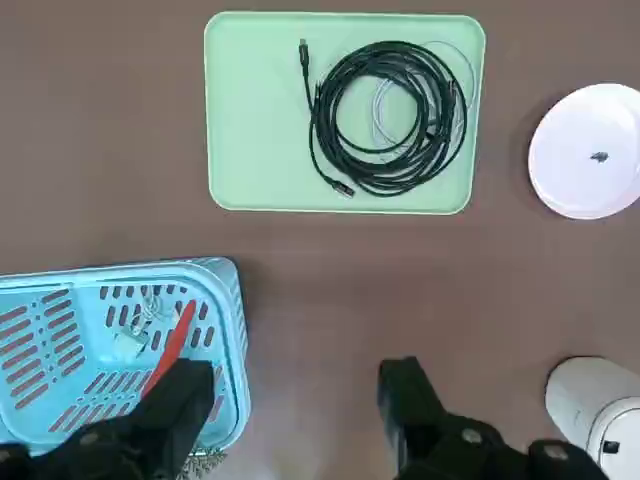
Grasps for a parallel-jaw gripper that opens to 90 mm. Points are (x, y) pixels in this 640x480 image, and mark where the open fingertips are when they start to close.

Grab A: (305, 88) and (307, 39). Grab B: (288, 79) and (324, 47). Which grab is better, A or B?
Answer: B

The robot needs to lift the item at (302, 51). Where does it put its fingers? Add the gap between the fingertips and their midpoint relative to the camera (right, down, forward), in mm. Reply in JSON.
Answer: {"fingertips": [[293, 70], [316, 68]], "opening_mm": 31, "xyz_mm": [-24, -239, 526]}

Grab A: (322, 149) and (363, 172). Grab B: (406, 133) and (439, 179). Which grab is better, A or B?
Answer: B

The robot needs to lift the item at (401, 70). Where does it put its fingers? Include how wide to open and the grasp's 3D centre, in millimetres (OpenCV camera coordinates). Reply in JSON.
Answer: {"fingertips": [[402, 140], [429, 186]], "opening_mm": 77, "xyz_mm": [133, -115, 551]}

